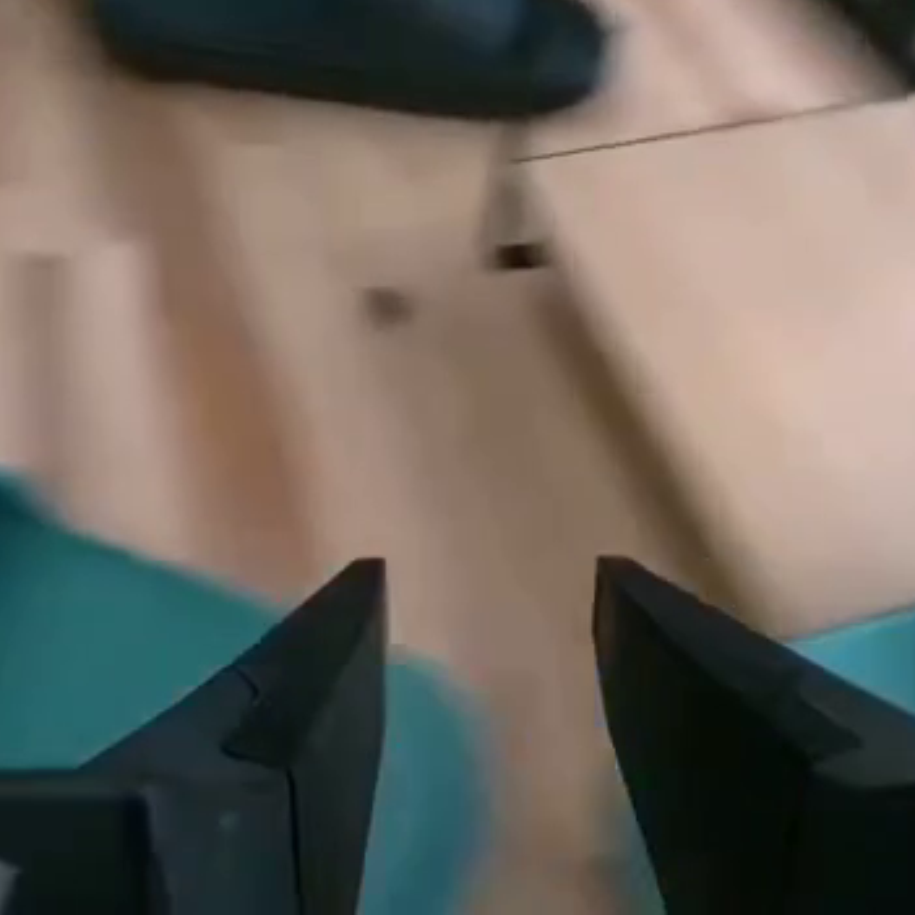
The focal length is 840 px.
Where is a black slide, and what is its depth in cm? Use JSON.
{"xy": [454, 45], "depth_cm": 37.1}
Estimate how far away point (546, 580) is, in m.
0.260
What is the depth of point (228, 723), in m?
0.064
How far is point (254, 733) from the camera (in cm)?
6.3
